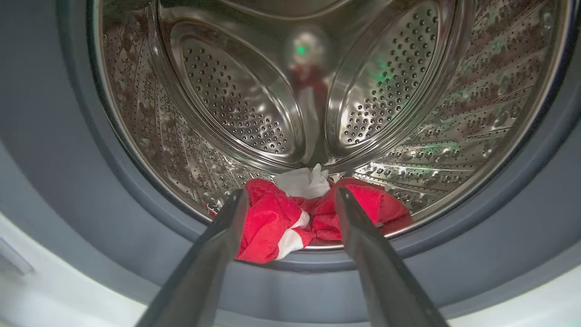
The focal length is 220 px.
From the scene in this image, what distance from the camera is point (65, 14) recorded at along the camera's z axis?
0.119 meters

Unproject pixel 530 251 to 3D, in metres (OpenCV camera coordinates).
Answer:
(0.148, 0.046, 0.129)

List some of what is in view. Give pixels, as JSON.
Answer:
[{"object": "drum", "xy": [235, 104]}, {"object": "grey rubber ring", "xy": [68, 159]}]

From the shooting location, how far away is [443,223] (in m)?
0.184

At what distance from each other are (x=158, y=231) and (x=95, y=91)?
12.1 cm

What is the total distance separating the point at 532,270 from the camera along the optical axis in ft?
0.419

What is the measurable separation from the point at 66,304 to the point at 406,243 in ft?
0.952

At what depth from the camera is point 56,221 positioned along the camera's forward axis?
0.117 m

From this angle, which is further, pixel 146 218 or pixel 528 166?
pixel 146 218

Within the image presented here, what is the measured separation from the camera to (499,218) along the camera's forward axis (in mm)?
146

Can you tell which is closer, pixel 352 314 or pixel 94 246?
pixel 94 246

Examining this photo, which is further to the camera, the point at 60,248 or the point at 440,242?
the point at 440,242

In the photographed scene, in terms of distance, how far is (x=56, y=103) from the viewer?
0.121 metres

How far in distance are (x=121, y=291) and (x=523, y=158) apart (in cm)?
28.3

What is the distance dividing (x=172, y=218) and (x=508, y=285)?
263mm

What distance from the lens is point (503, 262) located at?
139mm

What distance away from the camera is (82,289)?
150mm

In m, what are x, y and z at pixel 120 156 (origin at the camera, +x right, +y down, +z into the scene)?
(-0.144, -0.018, 0.183)
